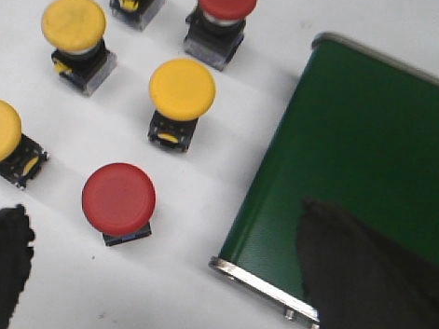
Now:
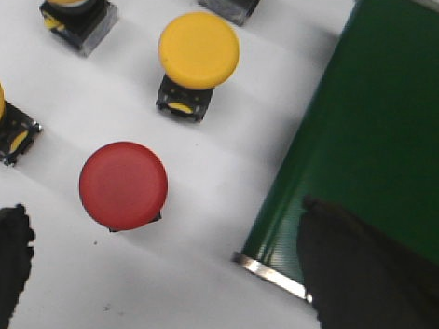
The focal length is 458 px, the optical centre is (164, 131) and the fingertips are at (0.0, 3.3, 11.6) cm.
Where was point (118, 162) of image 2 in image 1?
[115, 178]
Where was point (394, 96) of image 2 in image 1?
[343, 126]
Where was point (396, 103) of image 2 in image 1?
[345, 132]
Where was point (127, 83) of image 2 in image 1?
[123, 119]
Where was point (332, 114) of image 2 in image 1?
[290, 140]
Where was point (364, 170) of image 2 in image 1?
[319, 187]
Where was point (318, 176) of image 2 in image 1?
[280, 192]
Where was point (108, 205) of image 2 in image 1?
[105, 213]
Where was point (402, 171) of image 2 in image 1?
[350, 188]
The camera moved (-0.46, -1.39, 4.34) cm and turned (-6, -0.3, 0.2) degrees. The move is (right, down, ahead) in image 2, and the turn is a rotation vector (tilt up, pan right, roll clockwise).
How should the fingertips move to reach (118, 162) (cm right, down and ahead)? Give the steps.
In image 1: (115, 178)
Lens distortion: small
Without the rotation = (115, 178) rotated by (6, 0.3, -0.2) degrees = (118, 130)
Parallax in y = 130 − 162 = -32 px
Pixels from centre = 130 − 131 = -1 px
Depth = (focal length × move down − pixels from centre × move ahead) ÷ parallax = (458 × (-1.39) − (-1) × 4.34) ÷ (-32) = (-636.62 − (-4.34)) ÷ (-32) = -632.28 ÷ (-32) = 19.8 cm
Right of the camera = (x − centre x) × depth ÷ focal length = (118 − 164) × 19.8 ÷ 458 = -2.0 cm
Down from the camera = (y − centre y) × depth ÷ focal length = (162 − 131) × 19.8 ÷ 458 = 1.3 cm
Offset = (right, down, depth) − fingertips = (-2.0, 1.3, 19.8) − (0.0, 3.3, 11.6) = (-2.0, -2.0, 8.2) cm
If I closed now, would that point be between the fingertips? no
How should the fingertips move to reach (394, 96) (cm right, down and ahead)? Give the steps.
In image 1: (343, 126)
Lens distortion: small
Without the rotation = (343, 126) rotated by (6, 0.3, -0.2) degrees = (347, 77)
Parallax in x = 347 − 394 = -47 px
Pixels from centre = 347 − 164 = 183 px
Depth = (focal length × move right − pixels from centre × move ahead) ÷ parallax = (458 × (-0.46) − 183 × 4.34) ÷ (-47) = (-210.68 − 794.22) ÷ (-47) = -1004.9 ÷ (-47) = 21.4 cm
Right of the camera = (x − centre x) × depth ÷ focal length = (394 − 164) × 21.4 ÷ 458 = 10.7 cm
Down from the camera = (y − centre y) × depth ÷ focal length = (96 − 131) × 21.4 ÷ 458 = -1.6 cm
Offset = (right, down, depth) − fingertips = (10.7, -1.6, 21.4) − (0.0, 3.3, 11.6) = (10.7, -4.9, 9.8) cm
If I closed now, would that point be between the fingertips? no
